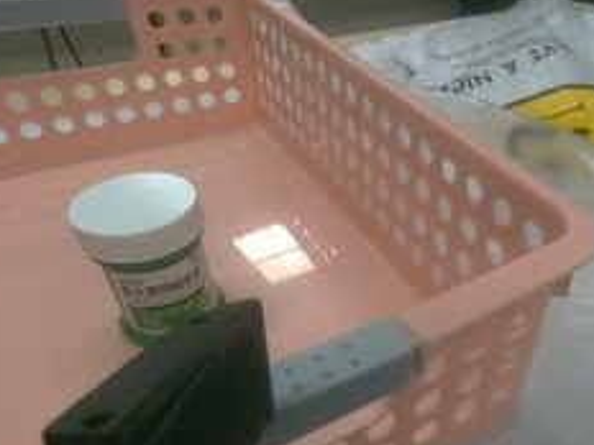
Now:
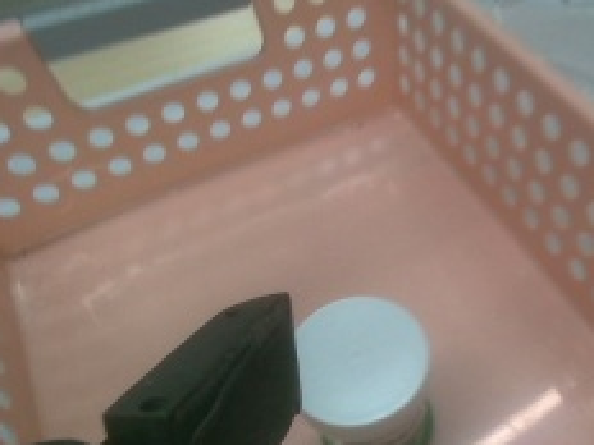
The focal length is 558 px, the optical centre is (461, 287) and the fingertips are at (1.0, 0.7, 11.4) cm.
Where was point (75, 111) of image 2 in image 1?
out of view
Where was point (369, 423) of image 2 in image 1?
[130, 234]
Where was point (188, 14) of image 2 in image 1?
[69, 14]
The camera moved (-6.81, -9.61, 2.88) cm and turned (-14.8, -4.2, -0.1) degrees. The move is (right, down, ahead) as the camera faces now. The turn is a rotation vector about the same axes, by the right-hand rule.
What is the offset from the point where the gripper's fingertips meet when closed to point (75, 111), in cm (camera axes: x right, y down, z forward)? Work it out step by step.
Same point in image 1: out of view, so can't triangulate
Depth ≈ 21.7 cm
Right of the camera ≈ -15.2 cm
Down from the camera ≈ -6.9 cm
Offset = (right, down, depth) - fingertips = (-15.2, -6.9, 21.7) - (1.0, 0.7, 11.4) = (-16.2, -7.6, 10.3) cm
Is that point where the fingertips would close? no
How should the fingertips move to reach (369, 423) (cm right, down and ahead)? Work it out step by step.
Same point in image 1: (130, 234)
Lens distortion: small
With the camera's turn undone = (130, 234) rotated by (14.8, 4.2, 0.1) degrees = (166, 86)
Disparity in y = 86 - 423 = -337 px
Pixels from centre = 86 - 287 = -201 px
Depth = (focal length * move down - pixels from centre * move ahead) / disparity = (558 * (-9.61) - (-201) * 2.88) / (-337) = (-5362.38 - (-578.88)) / (-337) = -4783.5 / (-337) = 14.2 cm
Right of the camera = (x - centre x) * depth / focal length = (369 - 461) * 14.2 / 558 = -2.3 cm
Down from the camera = (y - centre y) * depth / focal length = (423 - 287) * 14.2 / 558 = 3.5 cm
Offset = (right, down, depth) - fingertips = (-2.3, 3.5, 14.2) - (1.0, 0.7, 11.4) = (-3.3, 2.8, 2.8) cm
Is that point where the fingertips would close? no
